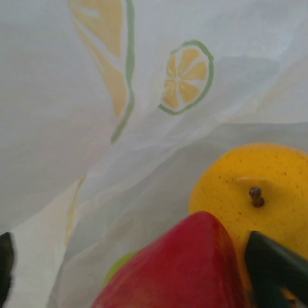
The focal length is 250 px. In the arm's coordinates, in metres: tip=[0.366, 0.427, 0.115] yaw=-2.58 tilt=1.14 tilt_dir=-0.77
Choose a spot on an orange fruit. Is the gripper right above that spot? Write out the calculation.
Orange fruit: at (267, 186)
Spot straight below the gripper: (200, 284)
Error right in the image ≈ 0.054 m
Error up in the image ≈ 0.029 m
Image right, in the arm's axes = (cos(yaw), sin(yaw)) = (cos(-2.58), sin(-2.58)) = (-0.846, -0.533)
Image up, in the arm's axes = (-sin(yaw), cos(yaw)) = (0.533, -0.846)
Move = error right × image right + error up × image up = 0.054 × (-0.846, -0.533) + 0.029 × (0.533, -0.846) = (-0.030, -0.053) m
Target = tip + move = (0.366, 0.427) + (-0.030, -0.053) = (0.336, 0.374) m
Distance to move = √((-0.030)² + (-0.053)²) = 0.061 m
Lined up (within 0.02 m)? 0.061 ≥ 0.02, so no
